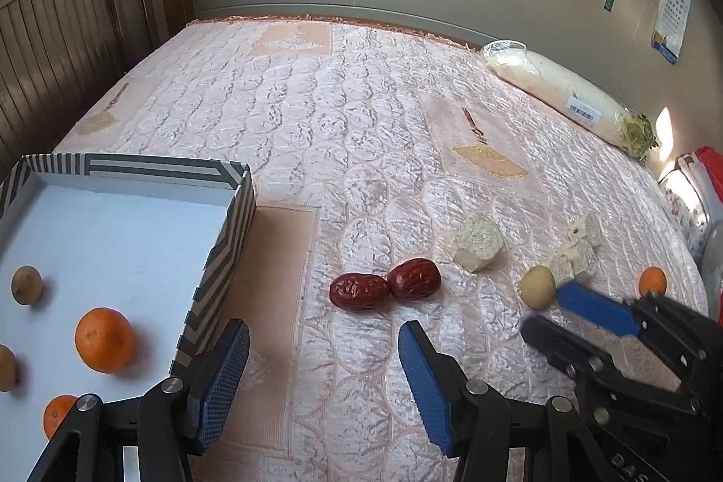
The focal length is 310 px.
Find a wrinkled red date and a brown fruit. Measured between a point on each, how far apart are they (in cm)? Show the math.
Wrinkled red date: at (414, 279), depth ≈ 14.7 cm
Brown fruit: at (355, 290), depth ≈ 14.3 cm
Difference across the image ≈ 3.0 cm
Depth difference = 14.7 - 14.3 = 0.4 cm
Distance = √(difference across the image² + depth difference²) = √(3.0² + 0.4²) = 3.0 cm
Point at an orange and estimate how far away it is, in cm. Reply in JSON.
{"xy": [105, 336], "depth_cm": 11.0}
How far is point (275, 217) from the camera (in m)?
0.180
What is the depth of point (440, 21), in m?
0.519
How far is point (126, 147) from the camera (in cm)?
21.4
